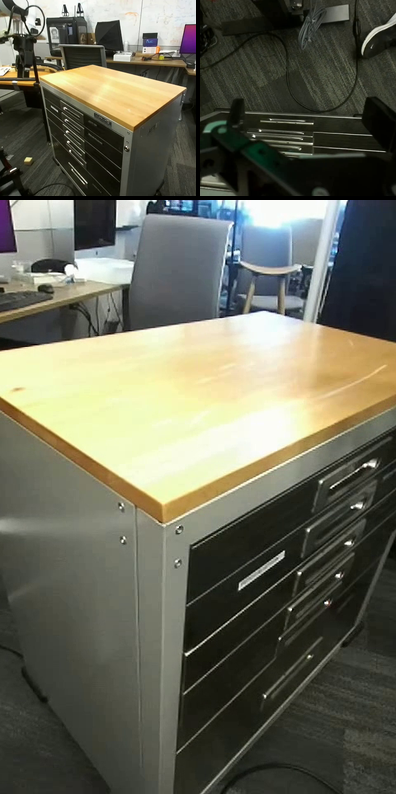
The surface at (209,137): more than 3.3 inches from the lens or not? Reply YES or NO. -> YES
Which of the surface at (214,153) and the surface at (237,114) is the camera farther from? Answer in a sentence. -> My answer is the surface at (237,114).
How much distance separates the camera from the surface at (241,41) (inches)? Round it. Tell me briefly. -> 48 inches, roughly.
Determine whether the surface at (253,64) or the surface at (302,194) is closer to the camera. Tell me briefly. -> the surface at (302,194)
